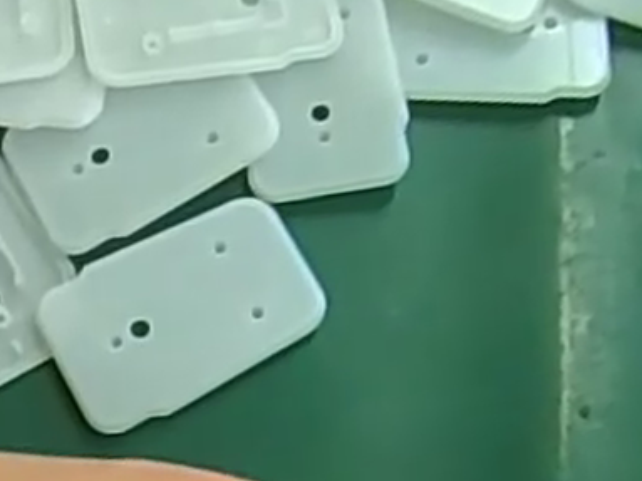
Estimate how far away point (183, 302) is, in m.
0.331
